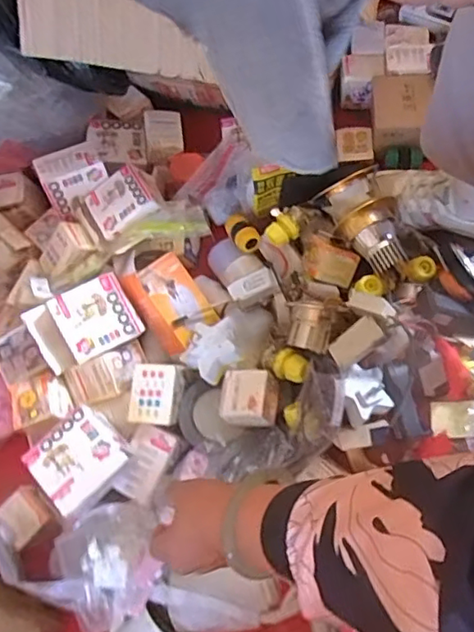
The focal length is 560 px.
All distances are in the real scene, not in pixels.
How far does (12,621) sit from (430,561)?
1.841 feet

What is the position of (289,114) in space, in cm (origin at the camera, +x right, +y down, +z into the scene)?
(2.9, -10.9, 29.3)

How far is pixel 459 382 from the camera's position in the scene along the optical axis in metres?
0.675

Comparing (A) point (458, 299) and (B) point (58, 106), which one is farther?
(B) point (58, 106)

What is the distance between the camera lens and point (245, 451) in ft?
2.267

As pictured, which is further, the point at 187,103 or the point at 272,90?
the point at 187,103

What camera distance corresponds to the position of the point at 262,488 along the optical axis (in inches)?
17.67

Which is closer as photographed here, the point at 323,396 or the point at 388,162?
the point at 323,396

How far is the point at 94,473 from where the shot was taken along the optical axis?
66.4 centimetres

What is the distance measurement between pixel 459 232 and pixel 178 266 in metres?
0.386

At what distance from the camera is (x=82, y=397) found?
2.442ft

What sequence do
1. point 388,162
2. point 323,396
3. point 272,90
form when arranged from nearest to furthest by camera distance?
1. point 272,90
2. point 323,396
3. point 388,162

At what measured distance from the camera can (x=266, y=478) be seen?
18.49 inches

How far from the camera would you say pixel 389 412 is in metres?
0.680

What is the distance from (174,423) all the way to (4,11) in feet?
1.619

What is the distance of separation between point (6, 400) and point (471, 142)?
0.621m

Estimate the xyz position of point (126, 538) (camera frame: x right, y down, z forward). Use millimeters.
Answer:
(-110, 236, 688)

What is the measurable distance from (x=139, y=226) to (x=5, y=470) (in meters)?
0.377

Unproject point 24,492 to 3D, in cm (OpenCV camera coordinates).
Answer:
(-24.2, 20.3, 77.1)

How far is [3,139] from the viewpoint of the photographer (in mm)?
738

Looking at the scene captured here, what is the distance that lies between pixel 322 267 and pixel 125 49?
0.339 m

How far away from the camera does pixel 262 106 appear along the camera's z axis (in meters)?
0.291

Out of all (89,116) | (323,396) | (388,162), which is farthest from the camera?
(89,116)
